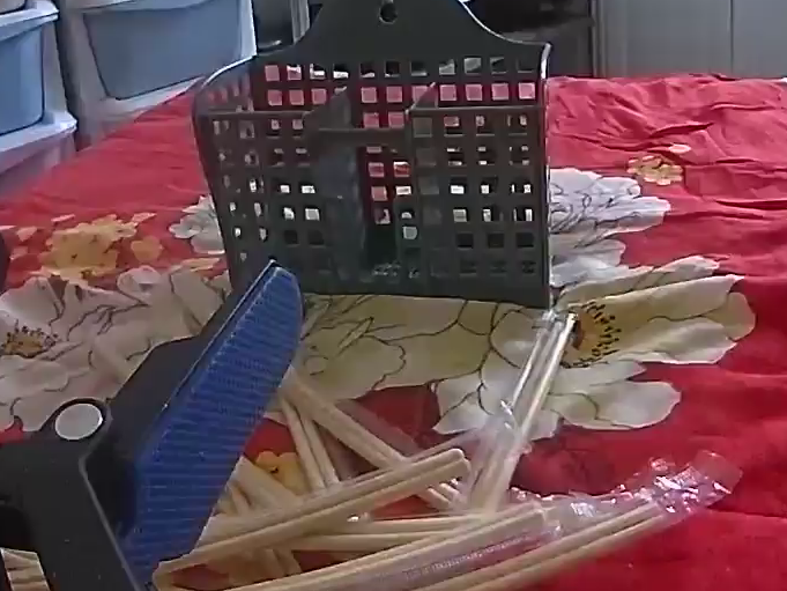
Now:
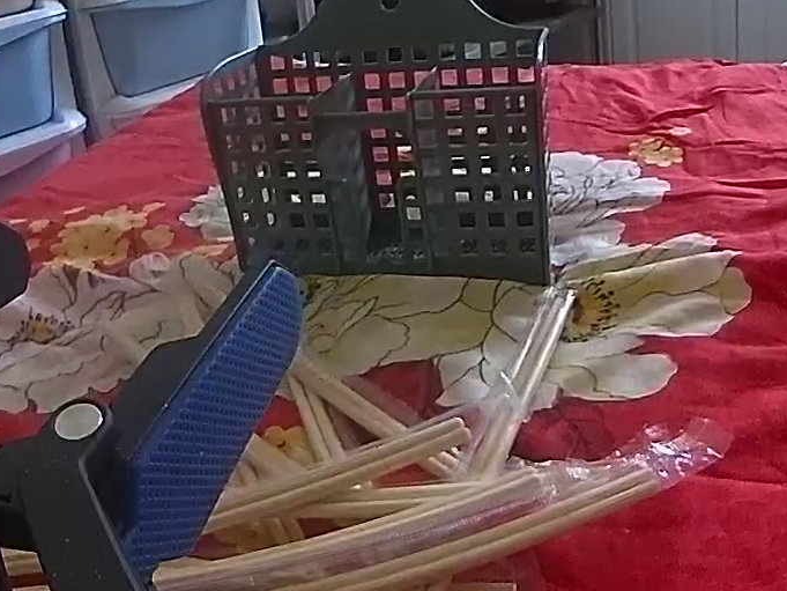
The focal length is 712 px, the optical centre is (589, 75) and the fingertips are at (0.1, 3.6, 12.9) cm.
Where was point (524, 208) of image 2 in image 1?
[523, 229]
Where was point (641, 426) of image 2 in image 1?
[646, 458]
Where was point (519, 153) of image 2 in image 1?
[519, 172]
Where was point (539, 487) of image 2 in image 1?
[542, 523]
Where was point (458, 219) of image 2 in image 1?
[456, 239]
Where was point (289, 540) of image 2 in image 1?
[285, 574]
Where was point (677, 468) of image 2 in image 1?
[684, 503]
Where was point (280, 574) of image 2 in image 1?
out of view
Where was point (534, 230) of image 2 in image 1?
[534, 251]
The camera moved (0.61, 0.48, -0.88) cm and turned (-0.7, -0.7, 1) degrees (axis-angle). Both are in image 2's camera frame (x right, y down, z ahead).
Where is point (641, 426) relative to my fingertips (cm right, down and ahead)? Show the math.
In image 1: (646, 458)
Lens distortion: noticeable, but triangulation still works here
Corrected for the turn = (646, 458) rotated by (0.7, 0.7, -1) degrees = (661, 446)
Parallax in x = 661 − 641 = 20 px
Pixels from centre = 661 − 589 = 72 px
Depth = (focal length × move right − pixels from centre × move ahead) / parallax = (712 × 0.61 − 72 × (-0.88)) / 20 = (434.32 − (-63.36)) / 20 = 497.68 / 20 = 24.9 cm
Right of the camera ≈ 2.0 cm
Down from the camera ≈ 13.4 cm
From the fingertips = (right, down, depth) − fingertips = (2.0, 13.4, 24.9) − (0.1, 3.6, 12.9) = (1.9, 9.8, 12.0) cm
Would closing now pinch that exact spot? no
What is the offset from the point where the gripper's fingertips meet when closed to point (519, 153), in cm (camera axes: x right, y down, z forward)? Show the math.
In image 1: (519, 172)
Lens distortion: too large to triangulate
Estimated depth ≈ 32.8 cm
Right of the camera = (x − centre x) × depth / focal length = (519 − 589) × 32.8 / 712 = -3.2 cm
Down from the camera = (y − centre y) × depth / focal length = (153 − 75) × 32.8 / 712 = 3.6 cm
From the fingertips = (right, down, depth) − fingertips = (-3.2, 3.6, 32.8) − (0.1, 3.6, 12.9) = (-3.3, 0.0, 19.9) cm
Would closing now pinch that exact spot? no
